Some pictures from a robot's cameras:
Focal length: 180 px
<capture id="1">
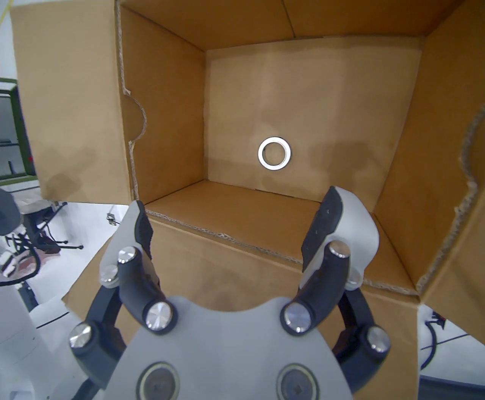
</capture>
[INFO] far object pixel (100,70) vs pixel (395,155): Pixel (395,155)
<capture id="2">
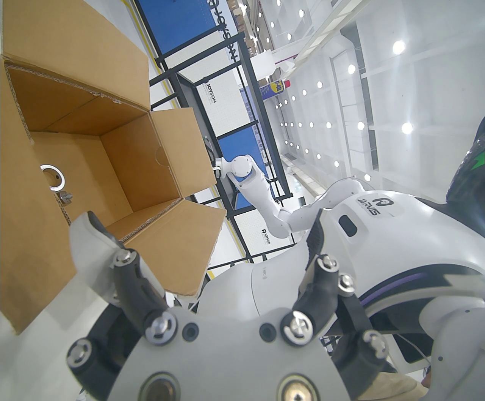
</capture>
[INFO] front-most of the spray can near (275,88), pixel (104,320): Pixel (104,320)
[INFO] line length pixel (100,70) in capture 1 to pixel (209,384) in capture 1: 262 millimetres
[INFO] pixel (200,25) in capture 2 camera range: 2457 millimetres
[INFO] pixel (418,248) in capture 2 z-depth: 259 millimetres
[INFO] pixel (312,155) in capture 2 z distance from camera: 6418 millimetres
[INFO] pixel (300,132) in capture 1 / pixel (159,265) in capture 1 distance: 250 millimetres
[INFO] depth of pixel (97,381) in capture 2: 52 millimetres
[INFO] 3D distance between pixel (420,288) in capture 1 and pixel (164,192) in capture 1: 300 millimetres
